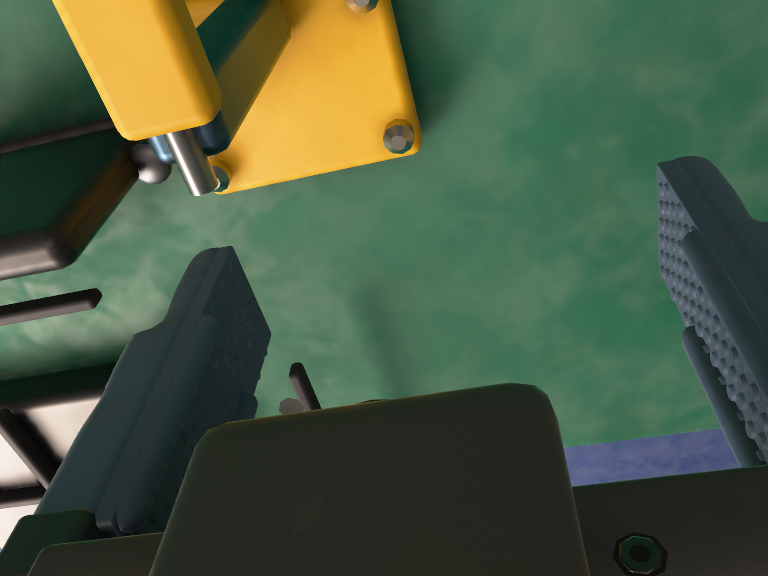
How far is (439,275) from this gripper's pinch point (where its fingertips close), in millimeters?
264

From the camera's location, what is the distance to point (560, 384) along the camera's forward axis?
46.9 centimetres

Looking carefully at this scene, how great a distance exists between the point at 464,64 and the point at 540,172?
75 mm

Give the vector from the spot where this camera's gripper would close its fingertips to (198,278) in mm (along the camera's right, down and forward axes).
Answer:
(-54, 5, -10)

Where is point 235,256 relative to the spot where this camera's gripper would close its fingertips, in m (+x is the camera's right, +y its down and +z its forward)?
(-0.049, 0.000, 0.001)

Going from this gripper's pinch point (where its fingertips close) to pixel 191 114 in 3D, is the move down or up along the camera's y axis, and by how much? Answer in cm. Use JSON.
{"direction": "up", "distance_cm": 4.4}

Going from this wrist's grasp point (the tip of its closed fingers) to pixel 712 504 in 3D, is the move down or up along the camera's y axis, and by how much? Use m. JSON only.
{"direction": "down", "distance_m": 0.028}

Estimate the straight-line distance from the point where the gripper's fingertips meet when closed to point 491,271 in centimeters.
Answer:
26.5

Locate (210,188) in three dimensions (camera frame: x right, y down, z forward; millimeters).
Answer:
(-56, -32, 220)

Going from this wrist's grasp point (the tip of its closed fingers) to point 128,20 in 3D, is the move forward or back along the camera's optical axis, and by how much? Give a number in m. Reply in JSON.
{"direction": "forward", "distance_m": 0.027}

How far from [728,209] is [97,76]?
168 millimetres

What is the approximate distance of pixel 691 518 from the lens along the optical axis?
2.57 inches

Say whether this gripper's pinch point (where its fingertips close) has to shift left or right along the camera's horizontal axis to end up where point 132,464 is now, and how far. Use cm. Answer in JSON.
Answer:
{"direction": "left", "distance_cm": 5.3}

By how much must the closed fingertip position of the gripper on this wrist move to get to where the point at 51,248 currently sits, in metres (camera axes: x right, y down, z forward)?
(-0.145, -0.008, 0.109)

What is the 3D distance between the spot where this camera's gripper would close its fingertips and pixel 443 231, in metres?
0.247

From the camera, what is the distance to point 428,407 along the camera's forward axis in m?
0.055

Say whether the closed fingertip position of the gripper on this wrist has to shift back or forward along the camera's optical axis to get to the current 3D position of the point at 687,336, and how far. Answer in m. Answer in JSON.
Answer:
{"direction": "back", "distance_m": 0.027}

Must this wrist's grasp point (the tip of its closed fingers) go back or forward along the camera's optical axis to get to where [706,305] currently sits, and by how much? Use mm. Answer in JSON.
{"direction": "back", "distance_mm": 38}

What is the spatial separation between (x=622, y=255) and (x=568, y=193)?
5.6 centimetres

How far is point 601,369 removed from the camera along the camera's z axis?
1.505 ft
